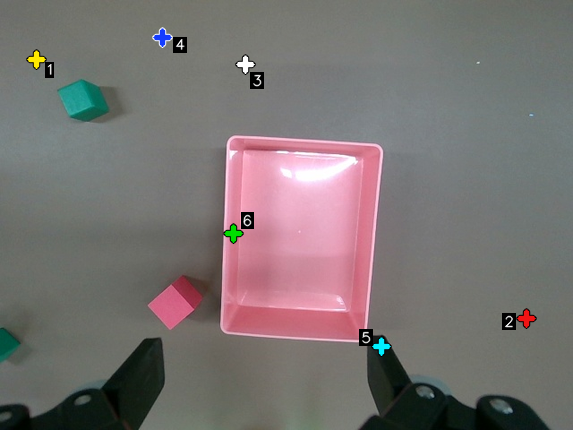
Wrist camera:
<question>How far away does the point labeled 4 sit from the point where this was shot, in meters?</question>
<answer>0.605</answer>
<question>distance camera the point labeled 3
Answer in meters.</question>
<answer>0.607</answer>
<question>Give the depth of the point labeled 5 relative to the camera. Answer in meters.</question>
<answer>0.135</answer>
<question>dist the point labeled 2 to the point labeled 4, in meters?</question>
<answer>0.845</answer>
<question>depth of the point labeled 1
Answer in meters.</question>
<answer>0.616</answer>
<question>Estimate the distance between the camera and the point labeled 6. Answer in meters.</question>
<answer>0.601</answer>
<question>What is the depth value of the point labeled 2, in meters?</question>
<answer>0.649</answer>
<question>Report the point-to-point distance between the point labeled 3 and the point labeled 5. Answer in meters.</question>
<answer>0.579</answer>
